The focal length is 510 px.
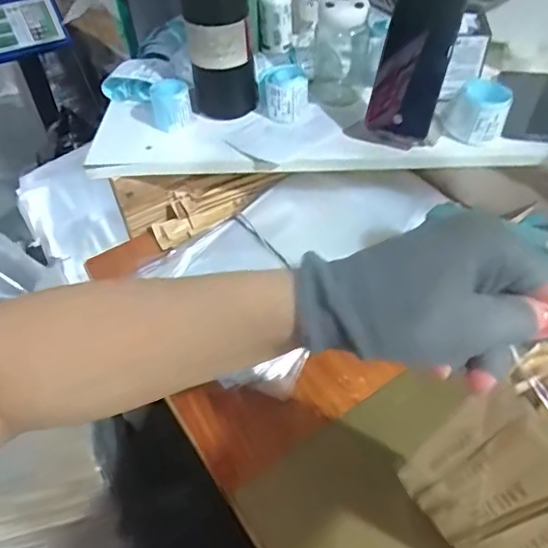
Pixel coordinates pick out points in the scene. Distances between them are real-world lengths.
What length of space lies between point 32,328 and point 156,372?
0.222 ft

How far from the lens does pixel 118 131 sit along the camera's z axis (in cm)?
70.2

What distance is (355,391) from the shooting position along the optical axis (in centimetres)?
55.1

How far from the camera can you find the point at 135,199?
686 mm

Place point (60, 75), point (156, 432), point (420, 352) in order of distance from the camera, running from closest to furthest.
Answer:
point (420, 352) < point (156, 432) < point (60, 75)

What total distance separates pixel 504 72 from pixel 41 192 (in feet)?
3.03

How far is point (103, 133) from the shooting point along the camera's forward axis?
69.4 cm

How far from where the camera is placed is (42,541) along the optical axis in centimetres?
72.6

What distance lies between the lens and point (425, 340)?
0.23 m

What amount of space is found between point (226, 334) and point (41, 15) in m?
1.49

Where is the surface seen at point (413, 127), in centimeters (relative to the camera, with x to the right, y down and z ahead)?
(16.9, -17.8, 61.7)

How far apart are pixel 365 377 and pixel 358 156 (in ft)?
0.90

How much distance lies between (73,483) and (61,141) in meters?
1.21

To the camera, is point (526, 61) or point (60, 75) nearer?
point (526, 61)

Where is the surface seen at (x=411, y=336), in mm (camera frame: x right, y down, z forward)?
(61, 28, 227)

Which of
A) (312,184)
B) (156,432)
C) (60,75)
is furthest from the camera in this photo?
(60,75)

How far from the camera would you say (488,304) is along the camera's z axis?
0.750 ft

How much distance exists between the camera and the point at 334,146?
65.4cm

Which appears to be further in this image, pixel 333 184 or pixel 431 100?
pixel 333 184

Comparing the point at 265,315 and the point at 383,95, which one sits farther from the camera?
the point at 383,95

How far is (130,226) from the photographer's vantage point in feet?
2.33

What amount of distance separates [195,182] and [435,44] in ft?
1.15

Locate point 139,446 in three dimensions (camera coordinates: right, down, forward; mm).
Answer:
(-274, 352, 1040)
